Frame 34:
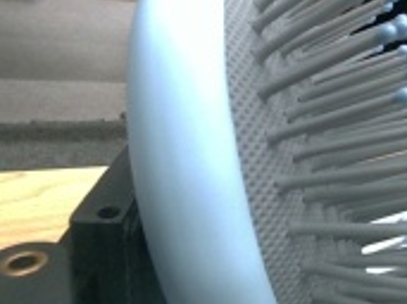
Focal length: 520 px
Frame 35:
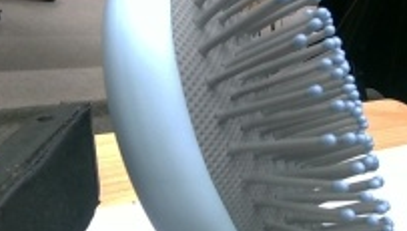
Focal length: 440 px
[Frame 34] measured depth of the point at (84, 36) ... 180.6 centimeters.
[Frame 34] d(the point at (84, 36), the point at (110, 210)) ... 181.6 centimeters.
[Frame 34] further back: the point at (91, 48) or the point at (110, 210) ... The point at (91, 48).
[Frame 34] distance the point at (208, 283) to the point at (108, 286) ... 1.8 centimeters.
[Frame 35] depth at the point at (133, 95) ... 6.5 centimeters.
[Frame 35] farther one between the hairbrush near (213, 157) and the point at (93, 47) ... The point at (93, 47).
